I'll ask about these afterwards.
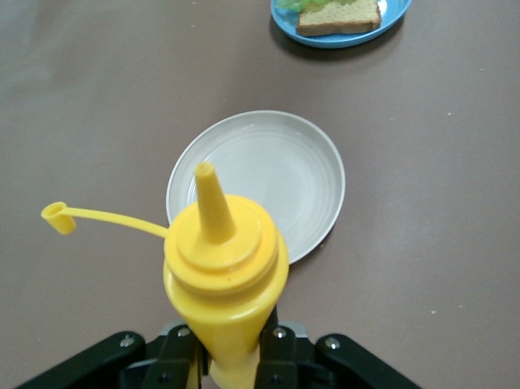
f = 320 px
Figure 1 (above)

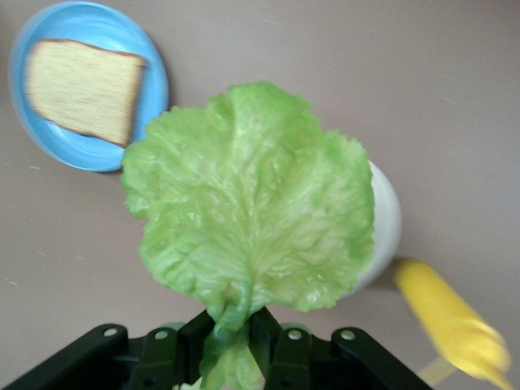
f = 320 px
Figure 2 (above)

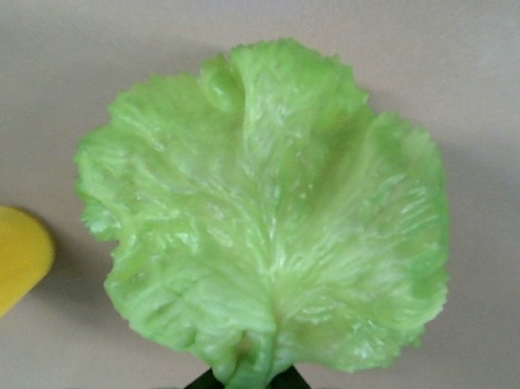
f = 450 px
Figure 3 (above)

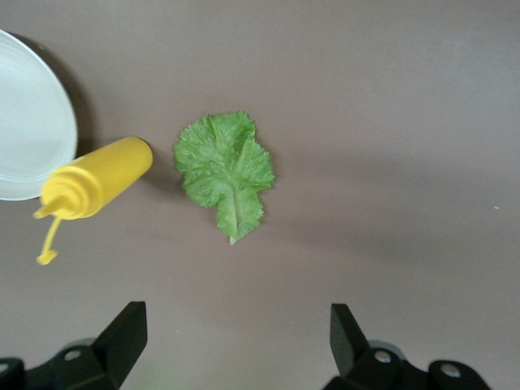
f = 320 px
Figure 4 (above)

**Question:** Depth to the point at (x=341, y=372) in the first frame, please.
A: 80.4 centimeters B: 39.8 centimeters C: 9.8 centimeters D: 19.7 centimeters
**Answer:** C

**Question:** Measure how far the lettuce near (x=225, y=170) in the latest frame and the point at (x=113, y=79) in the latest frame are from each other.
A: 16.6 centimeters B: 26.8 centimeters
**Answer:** A

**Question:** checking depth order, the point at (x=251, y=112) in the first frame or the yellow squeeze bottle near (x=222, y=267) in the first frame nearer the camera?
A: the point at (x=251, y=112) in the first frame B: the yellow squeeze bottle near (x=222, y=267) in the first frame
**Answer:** B

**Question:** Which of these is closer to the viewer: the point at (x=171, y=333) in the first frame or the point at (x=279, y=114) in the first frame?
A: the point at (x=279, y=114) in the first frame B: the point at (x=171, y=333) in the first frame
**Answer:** B

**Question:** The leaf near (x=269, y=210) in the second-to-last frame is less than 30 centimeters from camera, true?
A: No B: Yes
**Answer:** B

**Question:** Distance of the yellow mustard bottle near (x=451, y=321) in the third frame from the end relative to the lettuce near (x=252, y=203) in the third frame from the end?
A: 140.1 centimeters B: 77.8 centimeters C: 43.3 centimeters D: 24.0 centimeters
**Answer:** D

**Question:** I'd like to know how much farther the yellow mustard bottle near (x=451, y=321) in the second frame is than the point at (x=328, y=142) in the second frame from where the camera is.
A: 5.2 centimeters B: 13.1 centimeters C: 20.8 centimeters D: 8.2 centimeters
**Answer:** B

